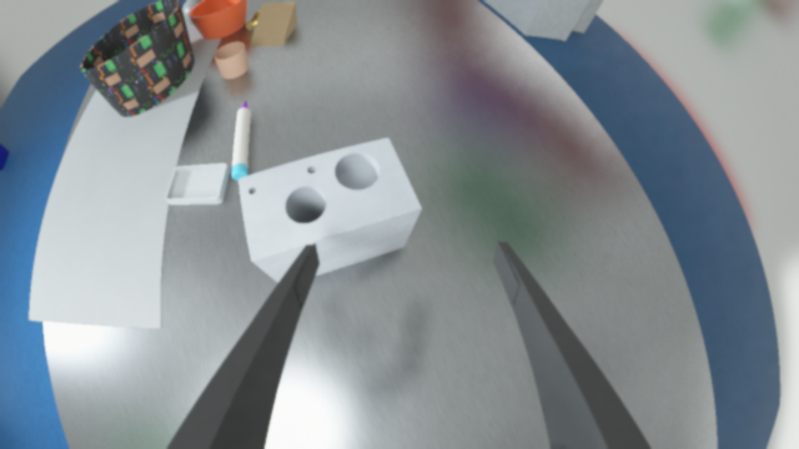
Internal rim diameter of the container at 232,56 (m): 0.041
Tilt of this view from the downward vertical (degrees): 24
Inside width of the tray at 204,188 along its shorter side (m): 0.037
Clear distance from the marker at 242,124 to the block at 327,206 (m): 0.055
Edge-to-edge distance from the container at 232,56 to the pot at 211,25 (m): 0.091
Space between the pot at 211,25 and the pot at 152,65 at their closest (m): 0.023
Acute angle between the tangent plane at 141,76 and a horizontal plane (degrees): 85
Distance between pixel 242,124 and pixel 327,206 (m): 0.180
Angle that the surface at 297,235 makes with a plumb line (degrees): 90
